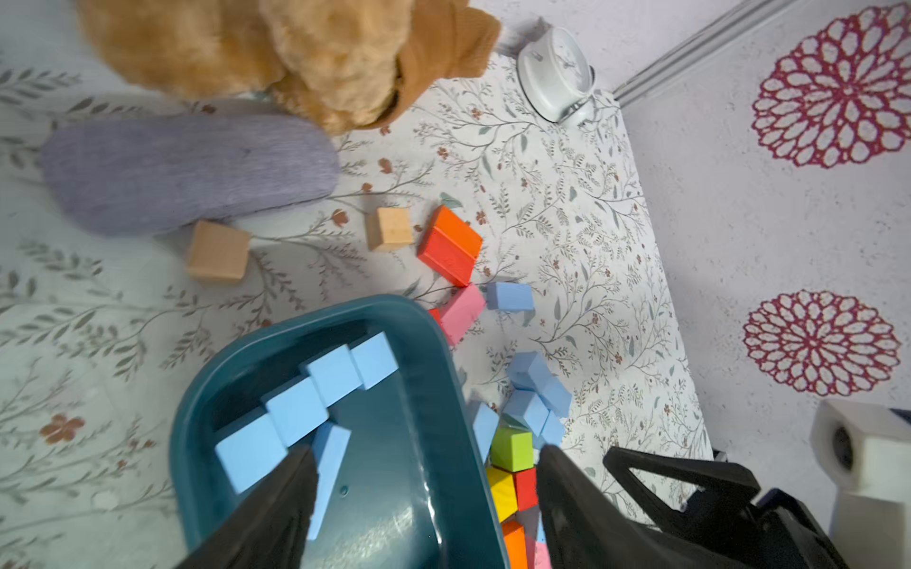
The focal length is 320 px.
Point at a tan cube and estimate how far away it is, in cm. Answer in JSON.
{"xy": [219, 247], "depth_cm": 19.4}
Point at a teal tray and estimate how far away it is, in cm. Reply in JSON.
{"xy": [413, 514], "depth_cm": 25.3}
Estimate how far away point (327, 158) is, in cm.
23.6
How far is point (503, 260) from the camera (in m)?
0.370
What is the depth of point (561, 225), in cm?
44.7
